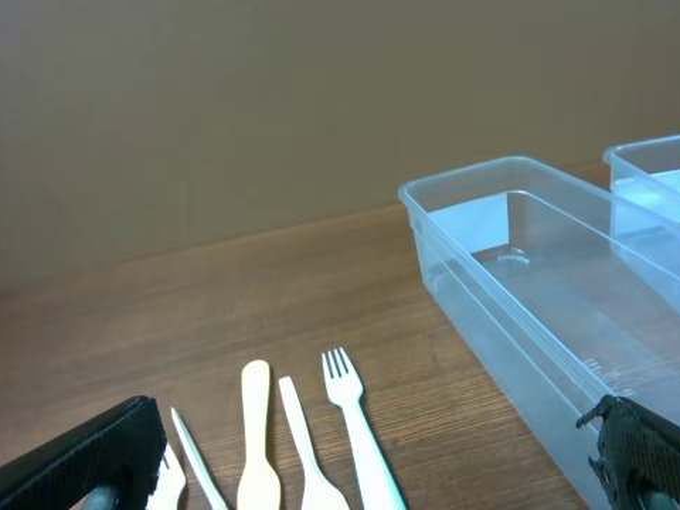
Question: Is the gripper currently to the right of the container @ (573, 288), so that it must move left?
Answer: no

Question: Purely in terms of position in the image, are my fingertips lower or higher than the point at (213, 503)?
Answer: higher

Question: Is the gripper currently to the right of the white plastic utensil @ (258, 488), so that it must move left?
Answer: yes

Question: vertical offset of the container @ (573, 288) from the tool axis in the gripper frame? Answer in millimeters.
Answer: down: 135mm

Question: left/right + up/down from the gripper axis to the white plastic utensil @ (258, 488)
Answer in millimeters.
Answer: left: 77mm, then down: 183mm

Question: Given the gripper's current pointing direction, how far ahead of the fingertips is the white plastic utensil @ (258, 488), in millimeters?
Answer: 121mm

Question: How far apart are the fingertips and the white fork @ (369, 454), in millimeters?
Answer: 220mm

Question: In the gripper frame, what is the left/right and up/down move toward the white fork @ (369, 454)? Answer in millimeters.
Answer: left: 9mm, then down: 171mm

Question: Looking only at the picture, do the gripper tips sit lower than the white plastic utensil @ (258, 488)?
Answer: no

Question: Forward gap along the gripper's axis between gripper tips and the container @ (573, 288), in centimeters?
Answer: 28.7cm

